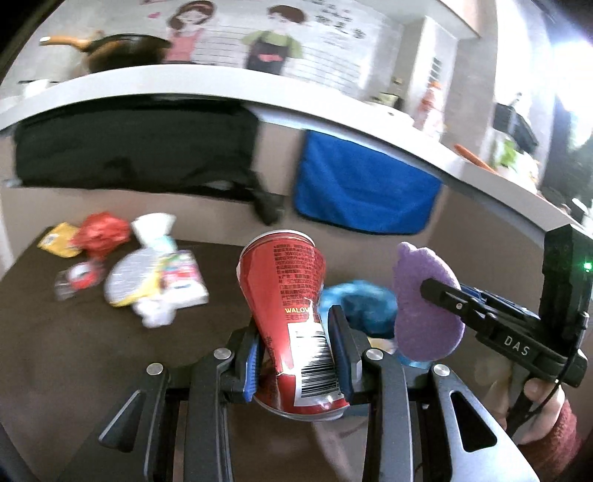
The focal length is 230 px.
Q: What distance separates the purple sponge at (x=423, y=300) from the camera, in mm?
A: 175 mm
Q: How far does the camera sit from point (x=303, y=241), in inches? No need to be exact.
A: 5 in
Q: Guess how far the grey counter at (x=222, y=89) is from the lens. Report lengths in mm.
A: 279 mm
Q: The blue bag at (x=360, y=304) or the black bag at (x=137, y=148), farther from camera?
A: the blue bag
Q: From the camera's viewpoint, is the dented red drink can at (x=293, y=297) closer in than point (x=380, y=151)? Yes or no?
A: yes
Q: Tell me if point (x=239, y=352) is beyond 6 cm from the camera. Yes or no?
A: yes
